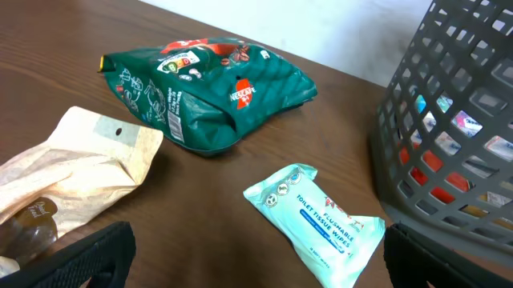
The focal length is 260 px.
<question>After the light blue wipes packet seen at 335,238 and the beige pouch trade places, the beige pouch ends up on which side of where it started in the image, right or left?</question>
<answer>right</answer>
<question>Would moving the light blue wipes packet seen at 335,238 a bit to the right, as the camera sees it, bring it sideways closer to the beige pouch?</question>
<answer>no</answer>
